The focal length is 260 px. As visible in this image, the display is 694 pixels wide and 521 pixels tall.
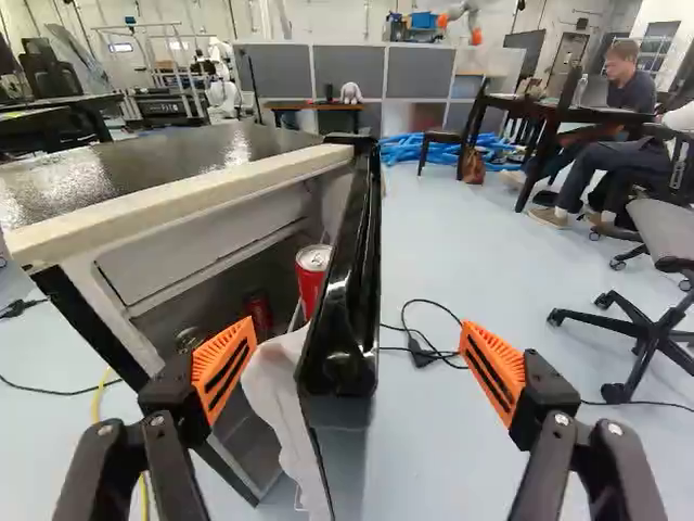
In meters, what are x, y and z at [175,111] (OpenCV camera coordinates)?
(-3.343, -2.929, 4.598)

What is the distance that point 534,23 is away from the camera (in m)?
6.635

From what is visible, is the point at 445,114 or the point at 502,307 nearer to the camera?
the point at 502,307

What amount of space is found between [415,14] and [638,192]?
7564 mm

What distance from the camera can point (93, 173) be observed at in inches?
12.54

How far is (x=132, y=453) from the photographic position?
102 mm

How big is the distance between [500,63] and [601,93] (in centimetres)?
193.7

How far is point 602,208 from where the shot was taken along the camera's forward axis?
2079mm

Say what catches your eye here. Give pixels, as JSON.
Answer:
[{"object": "ajar fridge door", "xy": [337, 363]}]

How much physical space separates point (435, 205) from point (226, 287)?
2072mm

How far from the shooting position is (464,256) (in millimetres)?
1654

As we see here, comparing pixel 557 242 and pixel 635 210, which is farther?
pixel 557 242

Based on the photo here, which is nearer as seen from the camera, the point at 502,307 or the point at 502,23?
the point at 502,307

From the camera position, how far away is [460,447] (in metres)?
0.805

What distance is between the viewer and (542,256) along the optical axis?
166.5 centimetres

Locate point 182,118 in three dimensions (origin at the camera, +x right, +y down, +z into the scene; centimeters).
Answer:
(-328.1, -285.7, 472.0)

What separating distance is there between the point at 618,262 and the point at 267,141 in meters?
2.055

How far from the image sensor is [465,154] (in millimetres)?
2757
